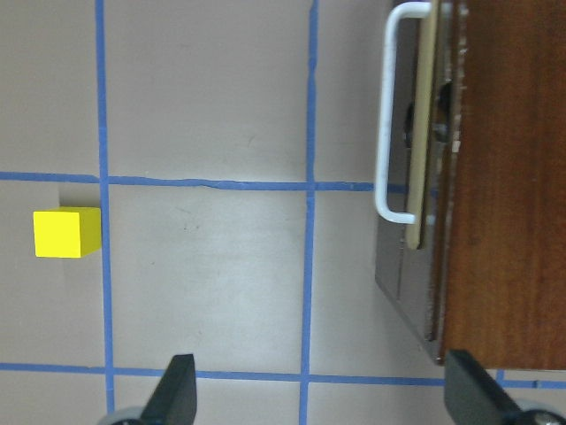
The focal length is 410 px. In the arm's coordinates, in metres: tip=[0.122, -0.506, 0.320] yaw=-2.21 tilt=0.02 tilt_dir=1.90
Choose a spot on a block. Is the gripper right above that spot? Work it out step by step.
Block: at (65, 230)
Where the gripper would land: (298, 230)
Offset right in the picture ≈ -0.244 m
Offset up in the picture ≈ 0.010 m
Picture right, in the arm's axes = (cos(yaw), sin(yaw)) = (cos(-2.21), sin(-2.21)) = (-0.597, -0.803)
Picture up, in the arm's axes = (-sin(yaw), cos(yaw)) = (0.803, -0.597)
Move = offset right * picture right + offset up * picture up = -0.244 * (-0.597, -0.803) + 0.010 * (0.803, -0.597) = (0.154, 0.190) m
Target = tip + move = (0.122, -0.506) + (0.154, 0.190) = (0.276, -0.316) m
Length of the move = sqrt(0.154^2 + 0.190^2) = 0.245 m
Lined up (within 0.02 m)? 0.245 >= 0.02, so no
